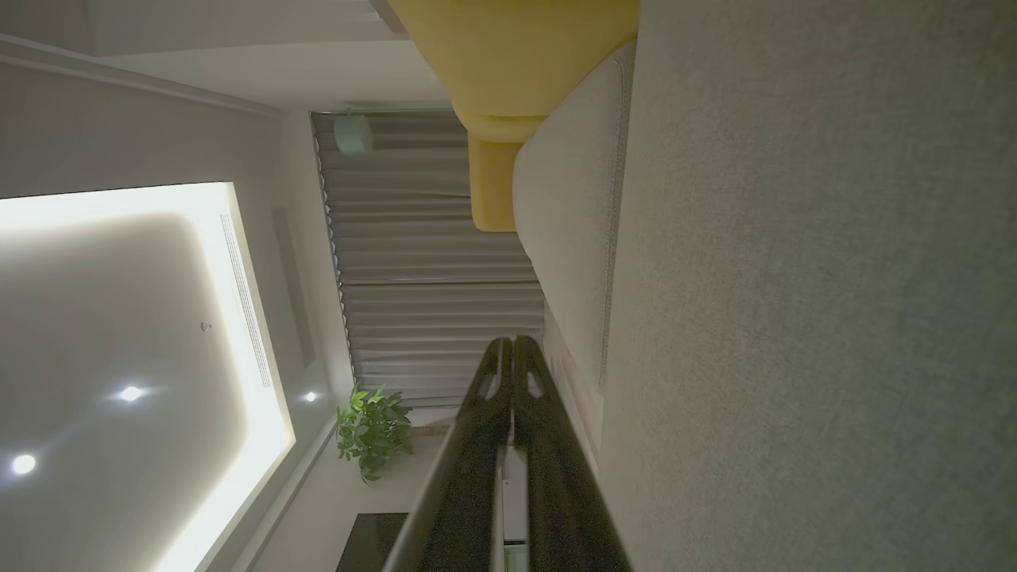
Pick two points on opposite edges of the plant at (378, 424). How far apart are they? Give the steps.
Physical size ≈ 74.1 cm
Endpoints: (340, 454), (403, 405)
Apparent size = √((403 − 340)² + (454 − 405)²) = 80 px
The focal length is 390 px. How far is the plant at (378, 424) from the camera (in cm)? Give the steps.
Depth = focal length × physical size ÷ apparent size = 390 × 74.1 ÷ 80 = 361.2 cm
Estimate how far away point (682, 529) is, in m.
0.246
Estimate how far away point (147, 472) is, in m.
2.267
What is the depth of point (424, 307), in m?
3.982
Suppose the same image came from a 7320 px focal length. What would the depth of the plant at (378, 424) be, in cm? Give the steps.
Depth = focal length × physical size ÷ apparent size = 7320 × 74.1 ÷ 80 = 6780.1 cm
